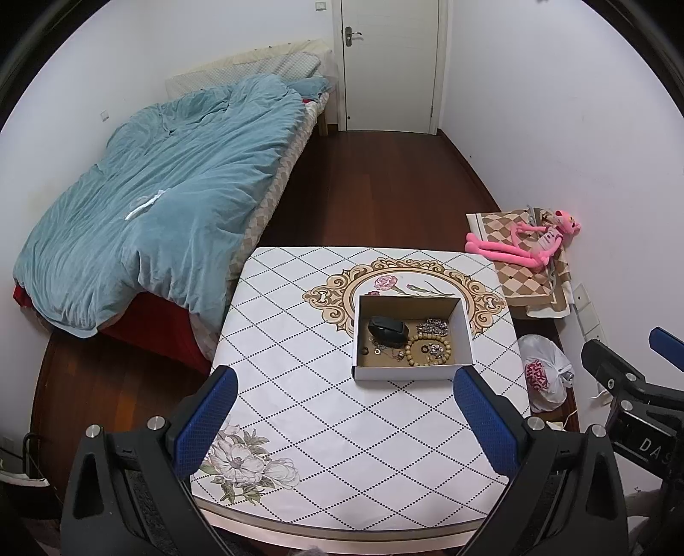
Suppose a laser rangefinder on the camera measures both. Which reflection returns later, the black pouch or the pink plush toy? the pink plush toy
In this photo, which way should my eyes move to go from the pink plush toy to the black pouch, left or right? left
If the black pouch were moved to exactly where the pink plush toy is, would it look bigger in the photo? no
